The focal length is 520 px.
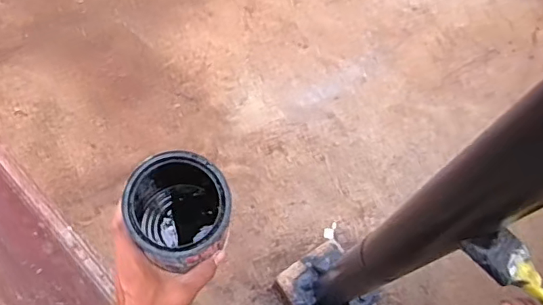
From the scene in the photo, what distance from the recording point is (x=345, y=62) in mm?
1806

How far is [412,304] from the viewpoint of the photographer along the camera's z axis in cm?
150.6

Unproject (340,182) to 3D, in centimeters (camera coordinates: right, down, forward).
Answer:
(20.9, 9.2, 164.5)

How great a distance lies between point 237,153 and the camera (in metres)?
1.64

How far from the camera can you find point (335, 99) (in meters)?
1.76

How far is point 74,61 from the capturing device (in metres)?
1.72

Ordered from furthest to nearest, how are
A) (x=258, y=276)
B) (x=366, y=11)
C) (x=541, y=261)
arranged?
(x=366, y=11), (x=541, y=261), (x=258, y=276)

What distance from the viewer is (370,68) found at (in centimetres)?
181.9

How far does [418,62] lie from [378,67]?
0.474 feet

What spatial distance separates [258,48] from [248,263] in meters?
0.75

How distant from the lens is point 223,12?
1.86m

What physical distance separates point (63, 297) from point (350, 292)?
786 mm

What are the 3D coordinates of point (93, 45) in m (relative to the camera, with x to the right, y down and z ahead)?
(-0.627, -0.376, 1.754)

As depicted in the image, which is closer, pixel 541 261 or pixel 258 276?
pixel 258 276

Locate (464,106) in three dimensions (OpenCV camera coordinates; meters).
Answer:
(0.619, -0.151, 1.781)

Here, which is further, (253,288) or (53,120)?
(53,120)

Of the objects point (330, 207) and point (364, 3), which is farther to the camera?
point (364, 3)

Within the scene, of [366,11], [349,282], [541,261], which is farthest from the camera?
[366,11]

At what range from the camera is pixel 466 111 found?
69.53 inches

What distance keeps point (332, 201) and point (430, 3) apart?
0.86 metres

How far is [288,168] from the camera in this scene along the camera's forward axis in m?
1.63

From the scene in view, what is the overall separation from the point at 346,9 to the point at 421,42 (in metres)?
0.28

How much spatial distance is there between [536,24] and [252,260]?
136.2 cm
